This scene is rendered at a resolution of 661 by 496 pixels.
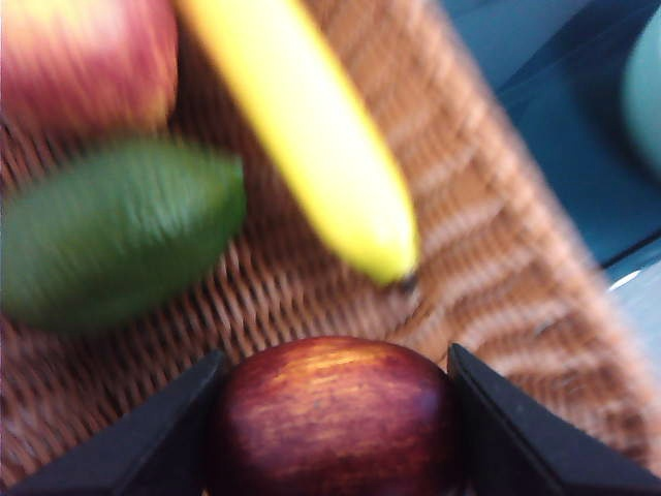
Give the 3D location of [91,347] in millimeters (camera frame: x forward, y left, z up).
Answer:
(180, 94, -38)

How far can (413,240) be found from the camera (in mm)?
167

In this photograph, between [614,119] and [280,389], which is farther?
[614,119]

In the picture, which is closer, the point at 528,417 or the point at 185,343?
the point at 528,417

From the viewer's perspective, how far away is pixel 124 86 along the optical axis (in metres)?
0.157

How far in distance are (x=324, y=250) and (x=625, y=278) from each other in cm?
14.2

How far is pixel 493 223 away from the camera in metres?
0.165

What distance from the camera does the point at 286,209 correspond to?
20.4cm

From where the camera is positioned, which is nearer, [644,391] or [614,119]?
[644,391]

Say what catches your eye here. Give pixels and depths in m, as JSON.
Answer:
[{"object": "basket", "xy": [485, 259], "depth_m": 0.172}, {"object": "red apple", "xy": [89, 57], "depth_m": 0.148}, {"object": "banana", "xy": [309, 135], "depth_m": 0.166}, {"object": "green fruit", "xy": [114, 231], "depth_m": 0.144}, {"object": "plum", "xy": [337, 412], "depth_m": 0.097}]

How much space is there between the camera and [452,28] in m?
0.235

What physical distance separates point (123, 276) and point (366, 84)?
4.51 inches

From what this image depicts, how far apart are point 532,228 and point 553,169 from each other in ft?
0.276

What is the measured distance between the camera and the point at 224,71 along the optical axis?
174 mm

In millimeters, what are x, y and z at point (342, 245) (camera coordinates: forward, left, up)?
(166, -2, 1)

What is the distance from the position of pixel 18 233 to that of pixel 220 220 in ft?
0.197

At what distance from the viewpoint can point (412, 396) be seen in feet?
0.335

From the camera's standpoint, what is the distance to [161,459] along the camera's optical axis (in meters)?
0.086
